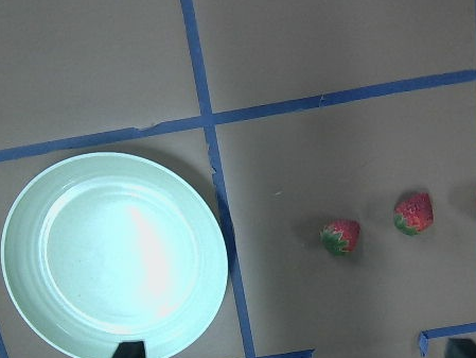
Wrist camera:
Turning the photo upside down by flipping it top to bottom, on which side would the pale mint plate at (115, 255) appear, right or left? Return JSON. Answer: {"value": "left"}
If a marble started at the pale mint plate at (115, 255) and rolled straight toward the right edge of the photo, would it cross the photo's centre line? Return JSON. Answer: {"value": "yes"}
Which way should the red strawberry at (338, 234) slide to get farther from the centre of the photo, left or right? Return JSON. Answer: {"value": "right"}
